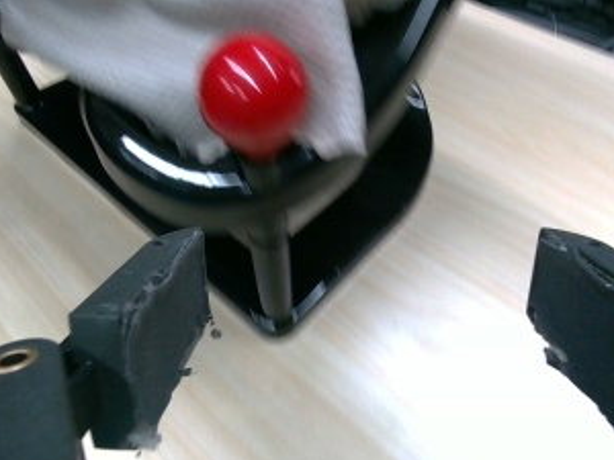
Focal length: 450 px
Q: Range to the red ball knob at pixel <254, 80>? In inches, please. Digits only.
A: 4.4
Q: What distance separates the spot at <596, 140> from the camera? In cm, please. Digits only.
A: 32.3
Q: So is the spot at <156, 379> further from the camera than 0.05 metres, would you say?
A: Yep
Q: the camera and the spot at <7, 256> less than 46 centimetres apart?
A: Yep
